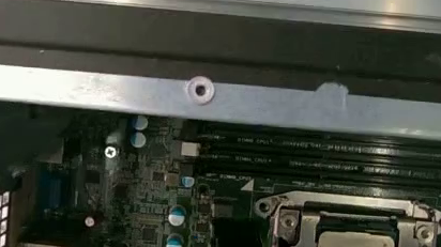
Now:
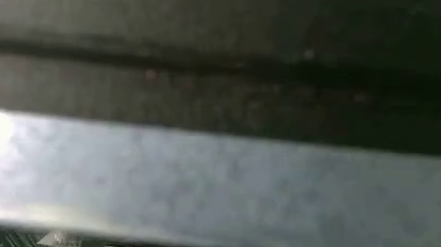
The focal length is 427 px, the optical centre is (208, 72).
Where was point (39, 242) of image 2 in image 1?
[242, 188]
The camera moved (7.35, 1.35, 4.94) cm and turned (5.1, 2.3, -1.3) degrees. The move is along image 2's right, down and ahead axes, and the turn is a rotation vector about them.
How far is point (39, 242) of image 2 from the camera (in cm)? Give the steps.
Same point in image 1: (242, 188)
Lens distortion: small
Without the rotation = (242, 188) rotated by (-5.1, -2.3, 1.3) degrees = (222, 230)
Shift in x = 222 - 39 = 183 px
Pixels from centre = 222 - 208 = 14 px
Depth = (focal length · move right - pixels from centre · move ahead) / shift = (427 · 7.35 - 14 · 4.94) / 183 = (3138.45 - 69.16) / 183 = 3069.29 / 183 = 16.8 cm
